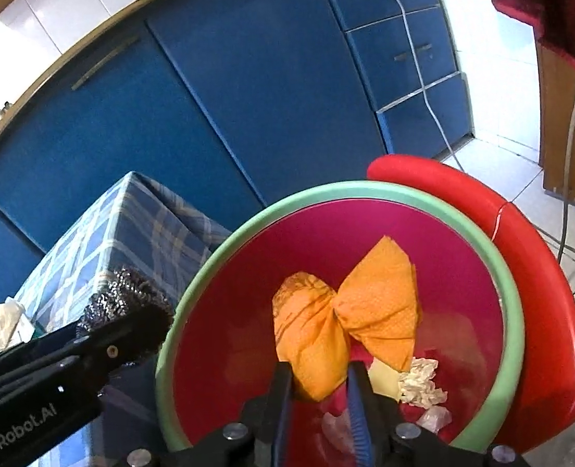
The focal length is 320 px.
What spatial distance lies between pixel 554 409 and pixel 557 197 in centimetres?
85.7

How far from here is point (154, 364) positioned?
0.208 m

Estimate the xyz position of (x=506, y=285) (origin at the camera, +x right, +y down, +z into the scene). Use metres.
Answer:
(0.120, 0.024, 0.144)

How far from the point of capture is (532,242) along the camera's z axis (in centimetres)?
14.9

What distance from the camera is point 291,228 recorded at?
0.286 meters

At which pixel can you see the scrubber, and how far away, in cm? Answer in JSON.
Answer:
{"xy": [128, 293], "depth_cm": 13.8}

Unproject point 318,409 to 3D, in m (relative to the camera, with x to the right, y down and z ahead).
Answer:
(0.034, 0.206, 0.334)

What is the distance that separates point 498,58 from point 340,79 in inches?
19.60

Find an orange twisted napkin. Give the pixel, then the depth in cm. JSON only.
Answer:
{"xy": [352, 314], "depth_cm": 11.3}

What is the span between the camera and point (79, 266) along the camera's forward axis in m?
0.266

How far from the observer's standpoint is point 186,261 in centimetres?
38.3

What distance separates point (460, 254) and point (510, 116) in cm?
91.5

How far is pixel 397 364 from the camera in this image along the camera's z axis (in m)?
0.100

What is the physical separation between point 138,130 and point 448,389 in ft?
2.203

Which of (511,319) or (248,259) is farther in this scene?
(248,259)

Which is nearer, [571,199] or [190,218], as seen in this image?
[190,218]

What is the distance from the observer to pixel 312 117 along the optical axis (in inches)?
28.62

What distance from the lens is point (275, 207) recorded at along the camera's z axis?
0.914 ft

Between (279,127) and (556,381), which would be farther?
(279,127)
